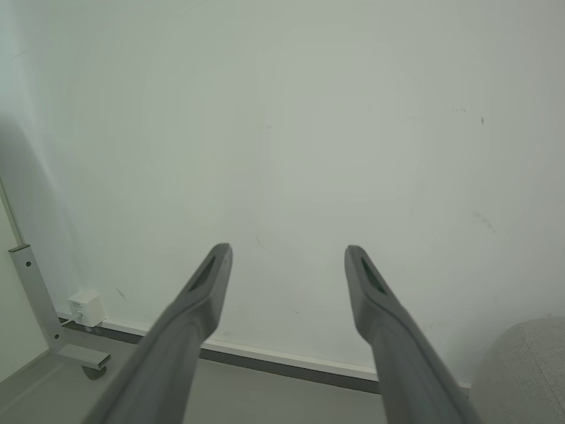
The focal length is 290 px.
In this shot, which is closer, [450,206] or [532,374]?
[532,374]

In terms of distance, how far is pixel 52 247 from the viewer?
35.13 inches

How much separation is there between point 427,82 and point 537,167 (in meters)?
0.216

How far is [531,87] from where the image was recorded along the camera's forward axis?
15.99 inches

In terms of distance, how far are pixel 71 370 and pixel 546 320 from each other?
1.108 m

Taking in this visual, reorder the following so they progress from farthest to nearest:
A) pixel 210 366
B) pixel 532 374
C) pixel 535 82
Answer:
1. pixel 210 366
2. pixel 535 82
3. pixel 532 374

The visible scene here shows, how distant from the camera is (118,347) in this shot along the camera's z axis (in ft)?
2.818

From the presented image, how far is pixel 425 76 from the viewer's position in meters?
0.451

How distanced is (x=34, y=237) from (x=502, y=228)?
1244 millimetres

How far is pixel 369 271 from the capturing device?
3.69 inches

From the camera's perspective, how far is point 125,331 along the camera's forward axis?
2.828 ft

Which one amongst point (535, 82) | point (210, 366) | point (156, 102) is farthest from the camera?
point (210, 366)

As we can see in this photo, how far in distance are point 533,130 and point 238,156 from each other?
502 millimetres

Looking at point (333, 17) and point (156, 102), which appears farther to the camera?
point (156, 102)

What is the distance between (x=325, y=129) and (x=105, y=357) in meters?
0.782

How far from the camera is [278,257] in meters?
0.630

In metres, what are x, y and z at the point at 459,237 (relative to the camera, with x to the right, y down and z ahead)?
(0.314, 0.044, 0.493)

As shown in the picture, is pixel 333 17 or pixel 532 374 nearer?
pixel 532 374

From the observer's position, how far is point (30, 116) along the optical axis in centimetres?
77.0

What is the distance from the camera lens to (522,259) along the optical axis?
0.466 meters

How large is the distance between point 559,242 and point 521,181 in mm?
126

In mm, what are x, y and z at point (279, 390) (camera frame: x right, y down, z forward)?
(-8, 439, 670)

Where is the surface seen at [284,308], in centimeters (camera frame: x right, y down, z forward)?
(0.4, 22.9, 66.2)
